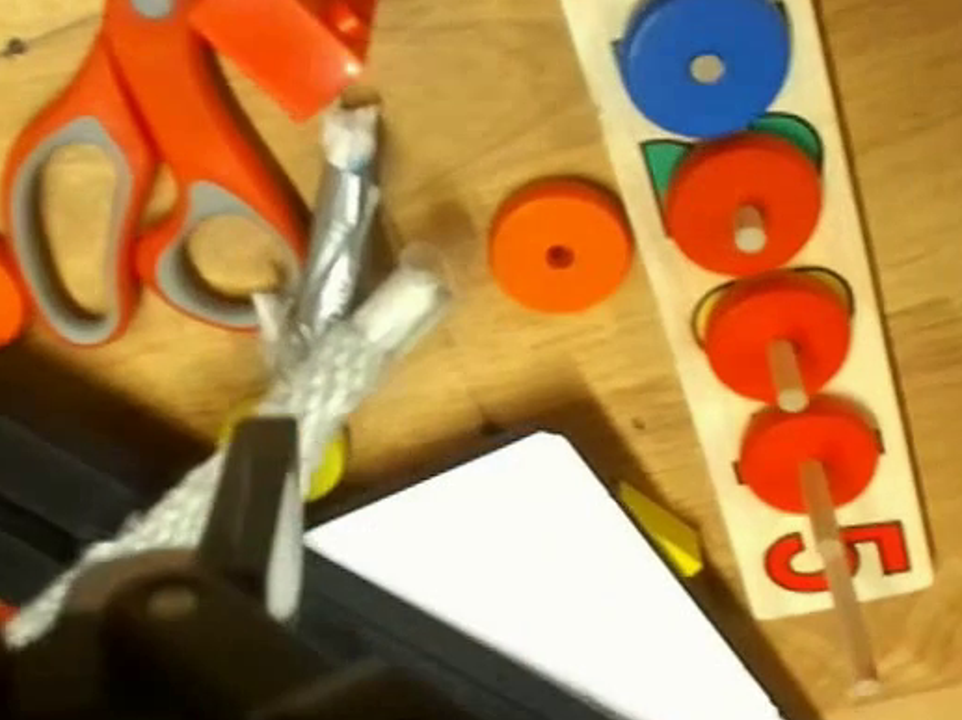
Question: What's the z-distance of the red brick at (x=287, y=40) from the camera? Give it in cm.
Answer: 26.6 centimeters.

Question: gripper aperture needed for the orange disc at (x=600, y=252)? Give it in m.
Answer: 0.037 meters.

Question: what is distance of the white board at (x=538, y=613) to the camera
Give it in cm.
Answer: 40.6 centimeters.

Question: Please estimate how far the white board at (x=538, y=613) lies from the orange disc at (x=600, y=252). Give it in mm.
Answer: 121 millimeters.

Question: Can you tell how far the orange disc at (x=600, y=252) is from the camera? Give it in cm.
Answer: 34.9 centimeters.

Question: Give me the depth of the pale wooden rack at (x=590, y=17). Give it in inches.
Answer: 12.7 inches.

